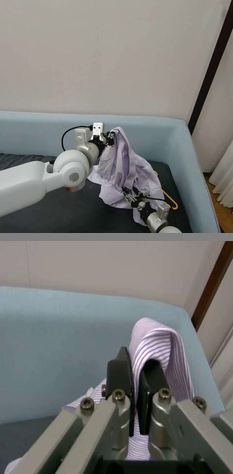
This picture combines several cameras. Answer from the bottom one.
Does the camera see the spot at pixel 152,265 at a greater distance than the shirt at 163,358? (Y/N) Y
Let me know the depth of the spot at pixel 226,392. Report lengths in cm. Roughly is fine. 104
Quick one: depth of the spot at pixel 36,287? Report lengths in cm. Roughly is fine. 47
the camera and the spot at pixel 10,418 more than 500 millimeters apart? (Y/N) Y
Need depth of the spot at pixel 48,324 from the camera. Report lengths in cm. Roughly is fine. 50
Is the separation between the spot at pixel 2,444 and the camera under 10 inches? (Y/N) N
